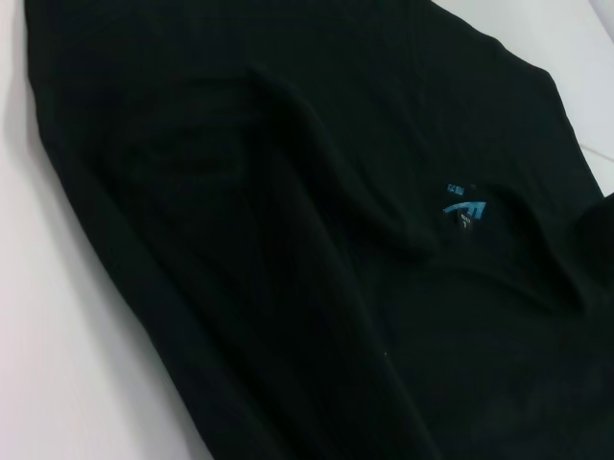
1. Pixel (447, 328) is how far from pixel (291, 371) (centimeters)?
10.5 cm
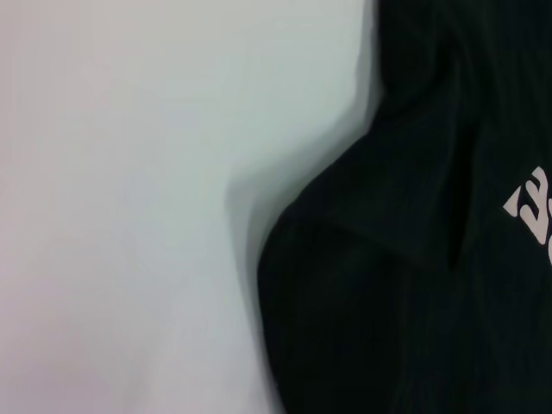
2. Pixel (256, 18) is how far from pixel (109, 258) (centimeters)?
11.4 cm
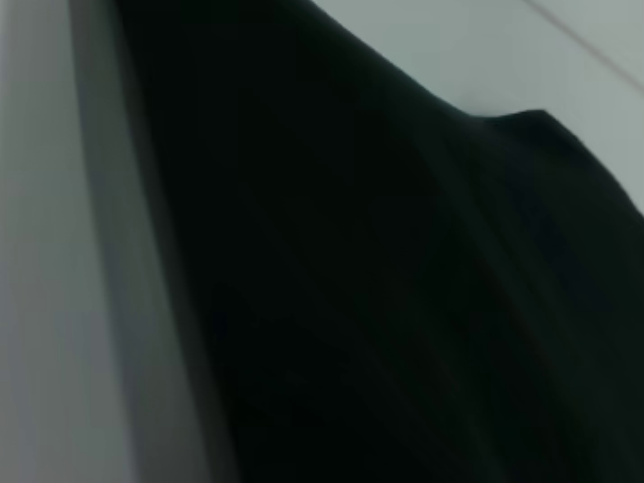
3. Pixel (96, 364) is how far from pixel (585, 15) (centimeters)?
40.7 cm
